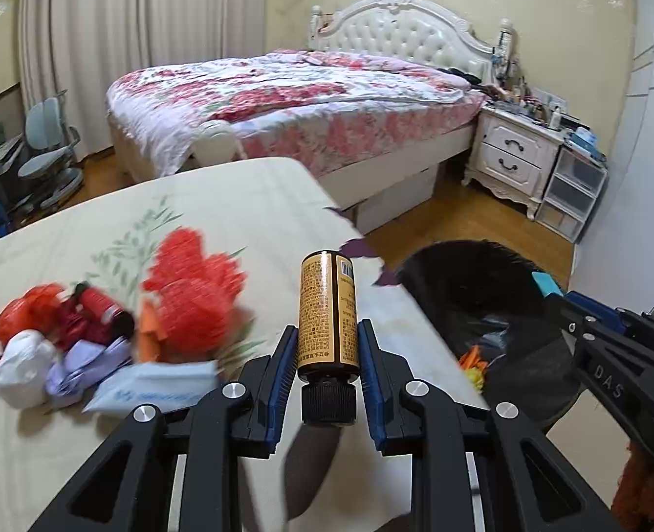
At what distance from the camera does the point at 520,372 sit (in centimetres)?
31.3

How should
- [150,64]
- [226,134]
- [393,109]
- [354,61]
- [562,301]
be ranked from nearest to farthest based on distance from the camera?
[562,301]
[226,134]
[393,109]
[354,61]
[150,64]

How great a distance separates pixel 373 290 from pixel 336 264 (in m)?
0.109

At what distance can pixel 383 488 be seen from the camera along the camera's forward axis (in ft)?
0.402

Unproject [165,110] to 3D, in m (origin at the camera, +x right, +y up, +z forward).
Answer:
(-0.440, 0.420, 0.652)

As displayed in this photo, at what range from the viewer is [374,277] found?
23.9cm

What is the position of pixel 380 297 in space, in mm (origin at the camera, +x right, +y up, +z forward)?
(40, -24, 223)

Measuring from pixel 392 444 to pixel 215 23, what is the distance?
3281 mm

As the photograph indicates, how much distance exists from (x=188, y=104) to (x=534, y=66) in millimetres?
2102

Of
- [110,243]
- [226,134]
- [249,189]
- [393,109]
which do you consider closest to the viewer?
[110,243]

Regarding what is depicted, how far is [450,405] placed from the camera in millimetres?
70

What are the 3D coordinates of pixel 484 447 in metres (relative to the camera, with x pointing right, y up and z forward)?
(0.043, -0.049, 0.062)

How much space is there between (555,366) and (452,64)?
2177mm

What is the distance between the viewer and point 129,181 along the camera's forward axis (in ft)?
5.611

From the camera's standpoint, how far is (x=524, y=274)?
0.366 meters

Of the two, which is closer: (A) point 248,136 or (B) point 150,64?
(A) point 248,136

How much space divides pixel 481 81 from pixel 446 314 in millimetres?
1840

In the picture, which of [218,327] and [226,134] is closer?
[218,327]

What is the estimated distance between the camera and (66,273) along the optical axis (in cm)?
21.1

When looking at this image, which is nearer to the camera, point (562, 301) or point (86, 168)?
point (562, 301)

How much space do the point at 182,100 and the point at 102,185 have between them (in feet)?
5.248

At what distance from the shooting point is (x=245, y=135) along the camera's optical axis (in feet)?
1.942

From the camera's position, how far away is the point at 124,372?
0.437ft
